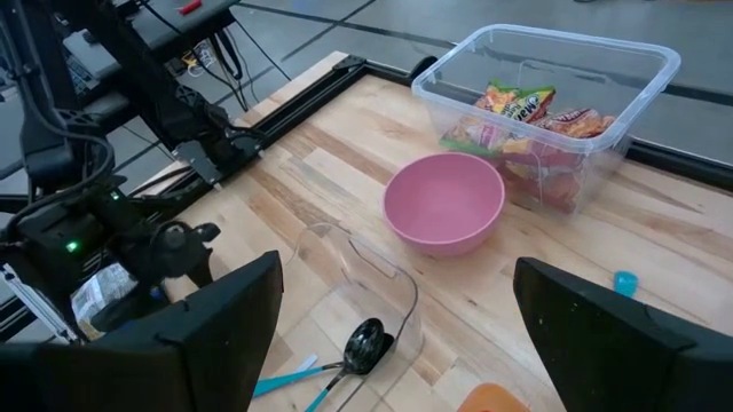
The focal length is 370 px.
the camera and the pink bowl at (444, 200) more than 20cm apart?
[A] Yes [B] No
A
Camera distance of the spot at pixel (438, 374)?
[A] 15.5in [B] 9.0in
A
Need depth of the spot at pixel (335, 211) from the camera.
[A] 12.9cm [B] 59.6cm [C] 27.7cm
B
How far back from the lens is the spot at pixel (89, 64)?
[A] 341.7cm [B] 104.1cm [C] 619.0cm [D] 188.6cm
B
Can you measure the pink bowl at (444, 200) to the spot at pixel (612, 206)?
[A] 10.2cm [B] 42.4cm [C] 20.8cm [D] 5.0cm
C
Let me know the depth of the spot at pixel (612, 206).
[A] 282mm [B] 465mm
B
